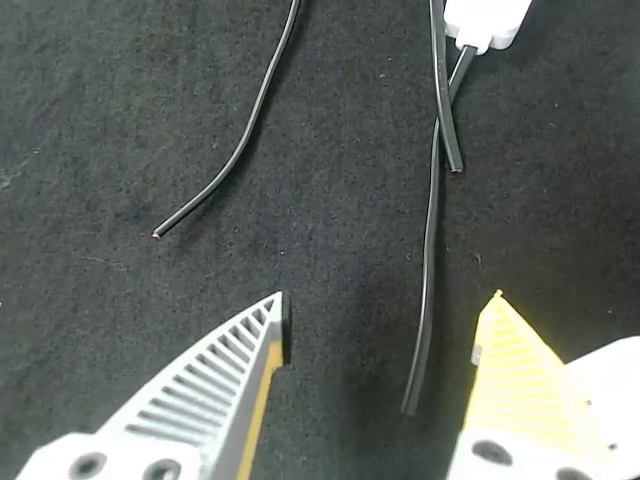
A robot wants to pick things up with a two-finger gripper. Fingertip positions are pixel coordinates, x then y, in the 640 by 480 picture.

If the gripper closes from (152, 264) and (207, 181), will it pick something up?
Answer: No

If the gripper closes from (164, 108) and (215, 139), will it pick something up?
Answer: No

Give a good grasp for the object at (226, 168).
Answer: [[163, 195], [216, 232]]

